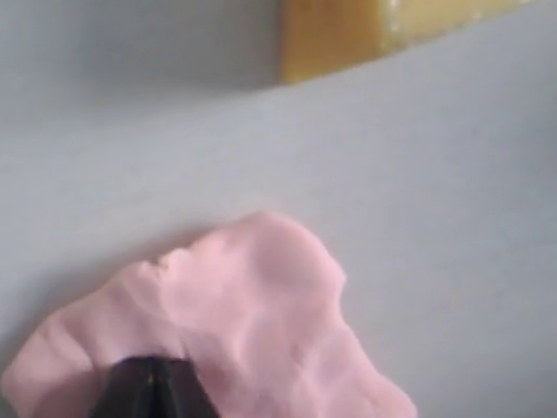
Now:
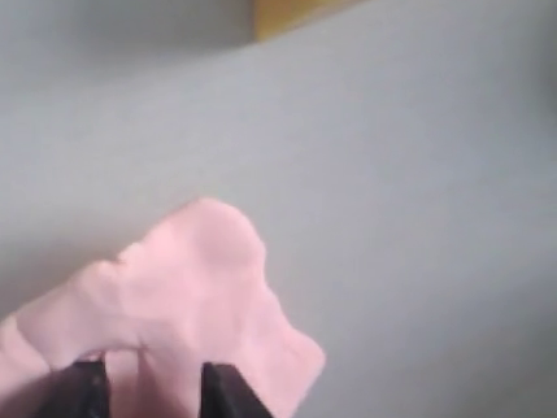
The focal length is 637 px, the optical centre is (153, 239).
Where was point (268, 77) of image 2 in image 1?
[295, 122]
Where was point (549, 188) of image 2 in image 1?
out of view
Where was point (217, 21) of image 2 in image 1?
[241, 56]
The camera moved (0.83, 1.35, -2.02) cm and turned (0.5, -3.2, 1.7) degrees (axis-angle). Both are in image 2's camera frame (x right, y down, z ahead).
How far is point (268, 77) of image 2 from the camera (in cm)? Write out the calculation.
In image 1: (295, 122)
Lens distortion: small
Without the rotation = (295, 122) rotated by (-0.5, 3.2, -1.7) degrees = (329, 121)
Shift in x = 329 - 268 = 61 px
Pixels from centre = 329 - 153 = 176 px
Depth = (focal length · move right - pixels from centre · move ahead) / shift = (637 · 0.83 - 176 · (-2.02)) / 61 = (528.71 - (-355.52)) / 61 = 884.23 / 61 = 14.5 cm
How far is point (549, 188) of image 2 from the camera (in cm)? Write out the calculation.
In image 1: out of view, so can't triangulate
Depth ≈ 15.6 cm
